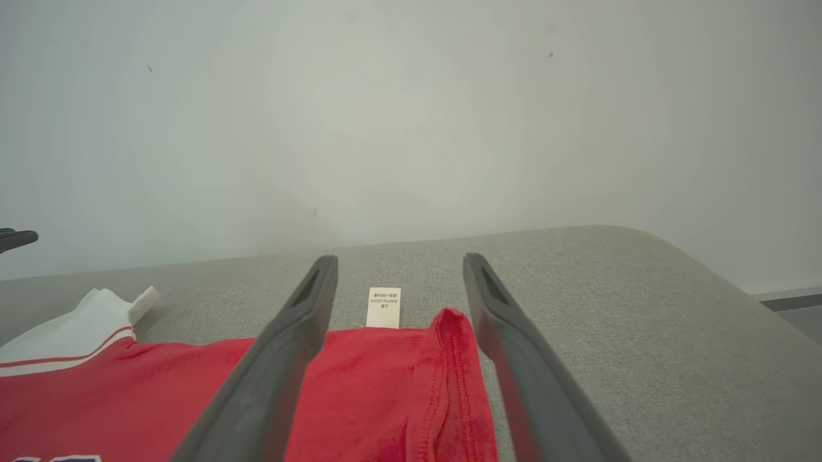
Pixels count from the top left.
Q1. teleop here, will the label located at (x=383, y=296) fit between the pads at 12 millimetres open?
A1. no

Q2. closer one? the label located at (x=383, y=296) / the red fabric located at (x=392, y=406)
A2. the red fabric

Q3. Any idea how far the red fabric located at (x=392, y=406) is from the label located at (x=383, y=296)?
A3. 8.7 centimetres

